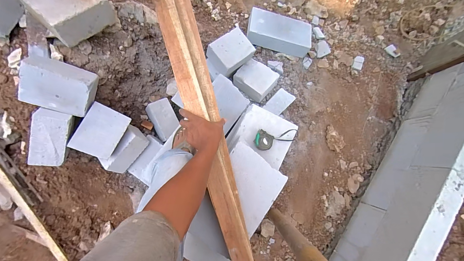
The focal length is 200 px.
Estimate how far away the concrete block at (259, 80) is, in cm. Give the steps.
Edges: (240, 67), (269, 92)
Real span ≈ 21.6 cm
Span in pixels = √((269 - 240)² + (92 - 67)²) = 38 px
Distance = focal length × real span / span in pixels = 200 × 21.6 / 38 = 113.7 cm
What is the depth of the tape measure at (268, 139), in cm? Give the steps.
Edges: (254, 139), (295, 139)
Real span ≈ 14.7 cm
Span in pixels = 295 - 254 = 41 px
Distance = focal length × real span / span in pixels = 200 × 14.7 / 41 = 71.7 cm
